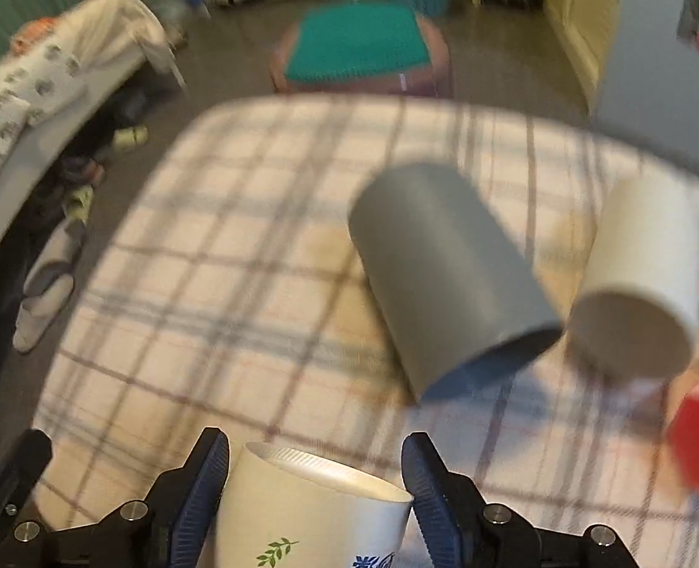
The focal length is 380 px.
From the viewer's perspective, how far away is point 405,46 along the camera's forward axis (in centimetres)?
45.5

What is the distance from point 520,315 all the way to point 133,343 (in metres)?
0.223

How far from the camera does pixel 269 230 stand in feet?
0.816

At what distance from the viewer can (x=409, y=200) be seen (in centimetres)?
16.1

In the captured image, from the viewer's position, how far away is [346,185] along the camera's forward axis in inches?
10.25

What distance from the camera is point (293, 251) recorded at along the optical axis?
9.34 inches

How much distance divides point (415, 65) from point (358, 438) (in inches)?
17.34

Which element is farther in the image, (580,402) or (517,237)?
(517,237)

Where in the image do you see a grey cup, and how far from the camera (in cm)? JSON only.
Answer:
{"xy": [447, 281], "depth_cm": 13.9}

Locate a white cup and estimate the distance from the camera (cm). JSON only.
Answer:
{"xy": [640, 281], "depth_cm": 12.7}

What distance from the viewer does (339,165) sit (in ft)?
0.892

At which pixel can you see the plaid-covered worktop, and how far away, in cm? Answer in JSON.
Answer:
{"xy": [216, 293], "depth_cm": 22.9}

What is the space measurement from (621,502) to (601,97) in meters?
1.338

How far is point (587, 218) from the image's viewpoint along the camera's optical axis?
0.225 m

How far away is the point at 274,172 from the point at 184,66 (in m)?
1.868

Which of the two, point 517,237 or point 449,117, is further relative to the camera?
point 449,117

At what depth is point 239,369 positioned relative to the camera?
0.659ft

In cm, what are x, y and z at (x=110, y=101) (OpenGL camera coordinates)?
(-106.8, 90.1, -138.1)

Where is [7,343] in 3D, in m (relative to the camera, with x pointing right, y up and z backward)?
(-1.108, -0.146, -0.864)

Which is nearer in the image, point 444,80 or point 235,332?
point 235,332
